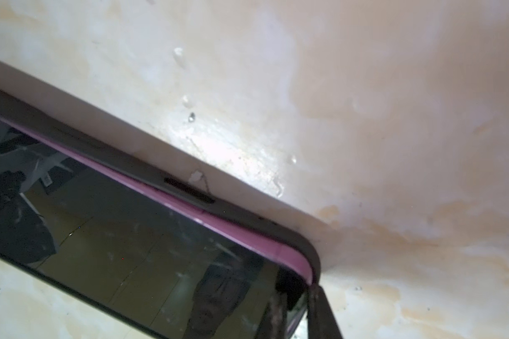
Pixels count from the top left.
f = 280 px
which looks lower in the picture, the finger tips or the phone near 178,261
The finger tips
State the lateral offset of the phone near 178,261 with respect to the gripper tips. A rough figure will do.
Left 4 centimetres
